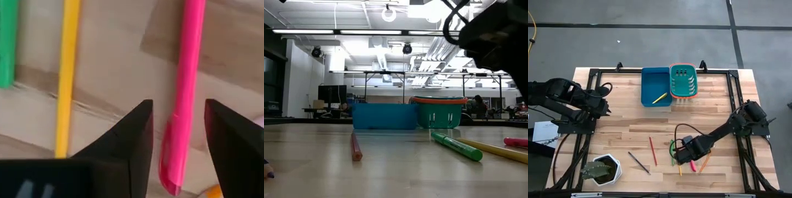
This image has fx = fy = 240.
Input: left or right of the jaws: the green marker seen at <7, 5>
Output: left
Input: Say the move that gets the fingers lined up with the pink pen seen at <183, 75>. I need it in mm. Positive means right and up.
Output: +2, +8
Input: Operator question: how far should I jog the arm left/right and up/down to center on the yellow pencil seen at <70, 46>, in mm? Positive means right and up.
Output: -57, +24
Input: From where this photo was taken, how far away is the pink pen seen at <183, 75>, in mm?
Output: 127
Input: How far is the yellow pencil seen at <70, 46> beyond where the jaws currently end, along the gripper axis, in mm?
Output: 24
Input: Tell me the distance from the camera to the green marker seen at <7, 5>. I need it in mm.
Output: 112
